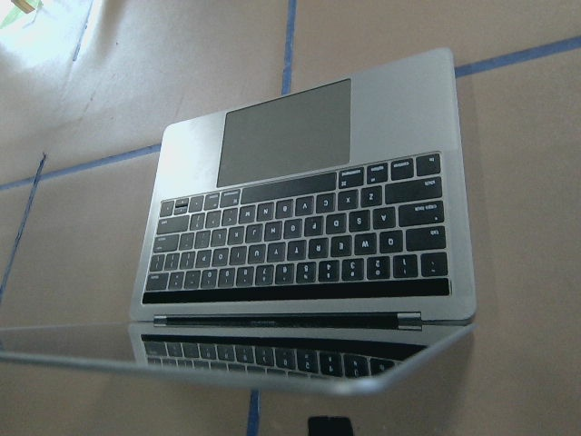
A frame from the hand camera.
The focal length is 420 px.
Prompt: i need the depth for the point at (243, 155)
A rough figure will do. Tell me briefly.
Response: Around 40 centimetres.

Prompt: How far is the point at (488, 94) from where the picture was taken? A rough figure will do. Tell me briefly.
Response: Roughly 31 centimetres.

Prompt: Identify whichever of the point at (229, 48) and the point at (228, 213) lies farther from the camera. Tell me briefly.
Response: The point at (229, 48) lies farther out.

